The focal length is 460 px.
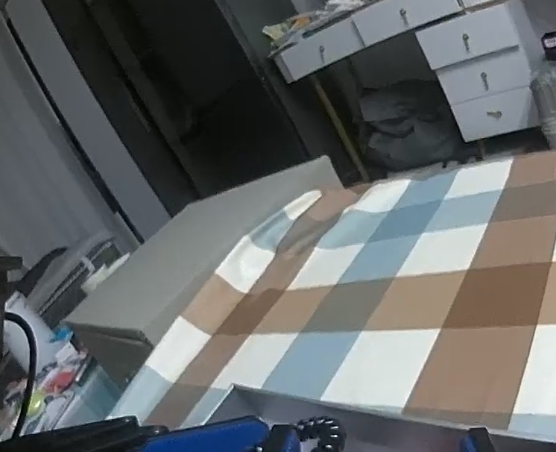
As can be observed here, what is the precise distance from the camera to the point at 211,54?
6.566 feet

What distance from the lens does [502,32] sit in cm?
131.1

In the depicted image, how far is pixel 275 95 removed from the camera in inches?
77.61

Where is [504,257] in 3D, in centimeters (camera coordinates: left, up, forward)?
(-15.8, -1.9, 29.5)

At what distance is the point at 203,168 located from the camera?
262.3cm

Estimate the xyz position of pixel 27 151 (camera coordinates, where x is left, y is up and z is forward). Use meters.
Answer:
(1.907, 0.642, 3.083)

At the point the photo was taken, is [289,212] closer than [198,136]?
Yes

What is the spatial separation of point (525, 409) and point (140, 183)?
9.952 ft

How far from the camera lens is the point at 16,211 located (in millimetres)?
3003

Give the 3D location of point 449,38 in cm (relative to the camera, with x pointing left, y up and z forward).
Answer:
(-54.5, 67.4, 142.7)

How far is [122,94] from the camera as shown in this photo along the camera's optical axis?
262.7 centimetres

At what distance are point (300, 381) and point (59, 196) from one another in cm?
338.9

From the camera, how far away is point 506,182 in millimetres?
396

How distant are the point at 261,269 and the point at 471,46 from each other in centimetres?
129.0

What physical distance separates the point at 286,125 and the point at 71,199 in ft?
6.76

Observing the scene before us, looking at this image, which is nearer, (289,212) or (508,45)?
(289,212)

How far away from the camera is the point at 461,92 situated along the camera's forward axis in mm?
1517

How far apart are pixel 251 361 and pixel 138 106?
2555 millimetres

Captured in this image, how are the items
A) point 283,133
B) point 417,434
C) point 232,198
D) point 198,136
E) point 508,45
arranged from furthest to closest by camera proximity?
point 198,136
point 283,133
point 508,45
point 232,198
point 417,434

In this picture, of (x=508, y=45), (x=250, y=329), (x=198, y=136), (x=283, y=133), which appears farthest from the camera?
(x=198, y=136)

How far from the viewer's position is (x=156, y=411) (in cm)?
38.5

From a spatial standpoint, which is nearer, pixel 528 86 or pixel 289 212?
pixel 289 212

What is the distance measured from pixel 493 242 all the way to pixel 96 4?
2740 millimetres
